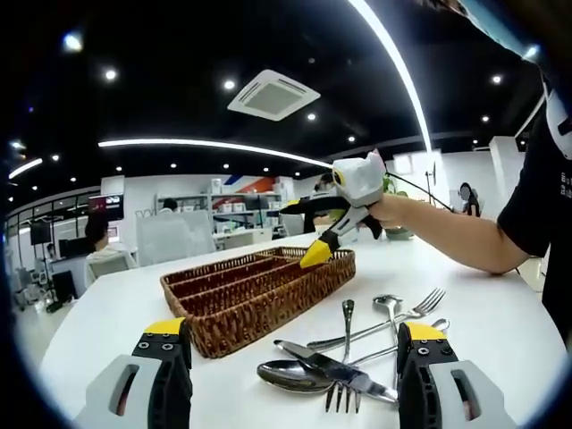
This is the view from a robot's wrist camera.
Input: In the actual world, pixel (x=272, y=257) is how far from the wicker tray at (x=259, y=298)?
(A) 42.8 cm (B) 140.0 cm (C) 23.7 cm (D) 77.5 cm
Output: (C)
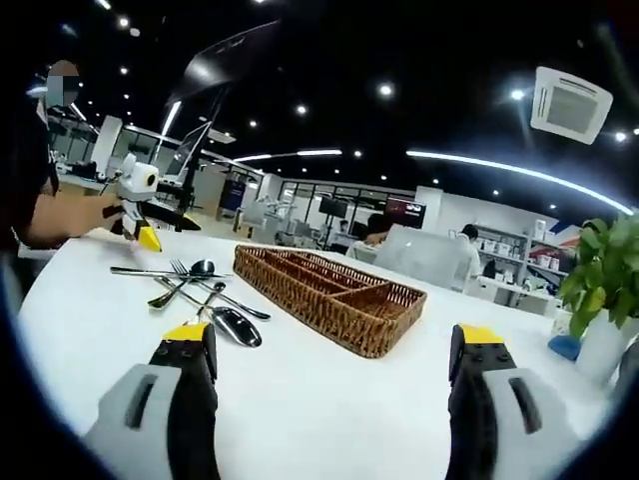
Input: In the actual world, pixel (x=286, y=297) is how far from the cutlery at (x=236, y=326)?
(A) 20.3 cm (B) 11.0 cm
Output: (B)
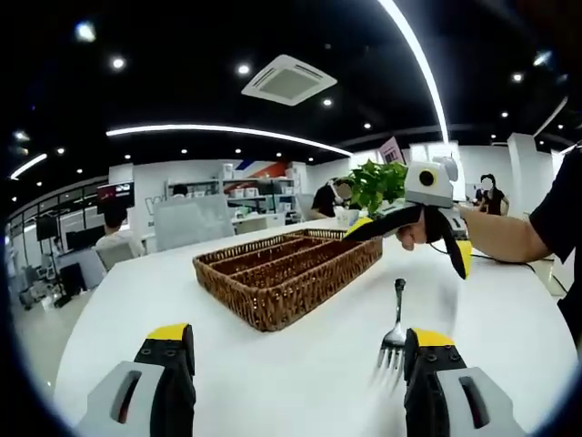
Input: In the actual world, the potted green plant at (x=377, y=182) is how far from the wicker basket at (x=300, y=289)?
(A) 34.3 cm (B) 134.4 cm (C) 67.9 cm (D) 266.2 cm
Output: (C)
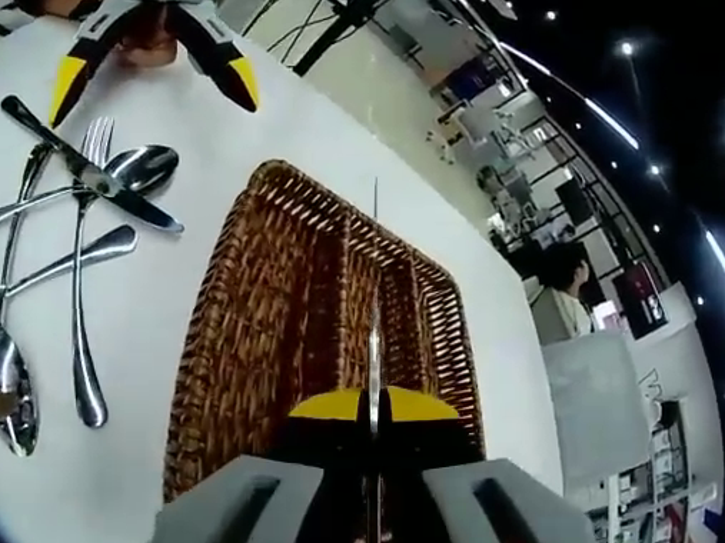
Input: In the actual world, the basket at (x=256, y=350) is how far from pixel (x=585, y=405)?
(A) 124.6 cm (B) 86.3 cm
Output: (B)
